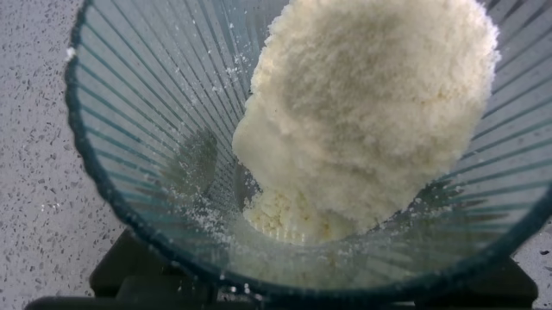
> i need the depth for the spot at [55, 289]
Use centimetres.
16.7 centimetres.
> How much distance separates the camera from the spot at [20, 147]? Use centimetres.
20.0 centimetres.
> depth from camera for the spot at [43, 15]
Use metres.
0.230 metres.
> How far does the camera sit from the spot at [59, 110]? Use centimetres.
20.1 centimetres.
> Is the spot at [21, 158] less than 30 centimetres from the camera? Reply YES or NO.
YES.
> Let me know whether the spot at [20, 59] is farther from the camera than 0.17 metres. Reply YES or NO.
YES.
